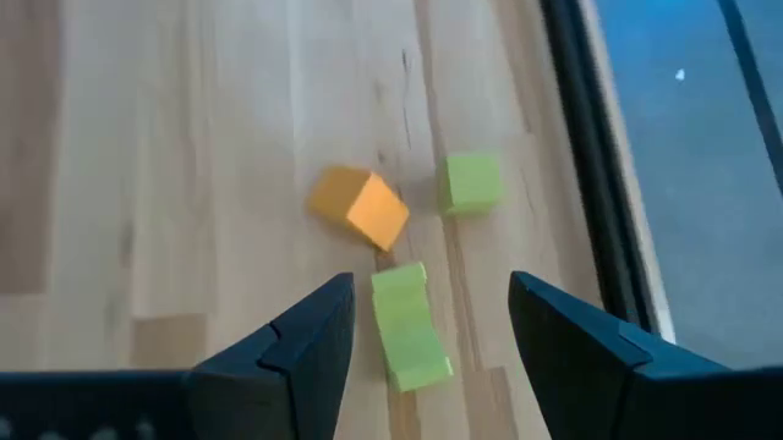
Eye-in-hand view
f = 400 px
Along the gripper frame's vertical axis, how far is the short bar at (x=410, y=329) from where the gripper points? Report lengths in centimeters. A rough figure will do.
down 8cm
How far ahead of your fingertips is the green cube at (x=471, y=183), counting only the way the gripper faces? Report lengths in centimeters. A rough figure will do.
roughly 12cm
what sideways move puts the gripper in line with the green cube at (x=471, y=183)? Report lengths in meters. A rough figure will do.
right 0.03m
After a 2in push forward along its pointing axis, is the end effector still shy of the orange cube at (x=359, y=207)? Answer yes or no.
yes
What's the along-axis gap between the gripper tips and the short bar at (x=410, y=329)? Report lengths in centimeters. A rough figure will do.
roughly 9cm
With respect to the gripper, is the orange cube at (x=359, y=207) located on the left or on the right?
left
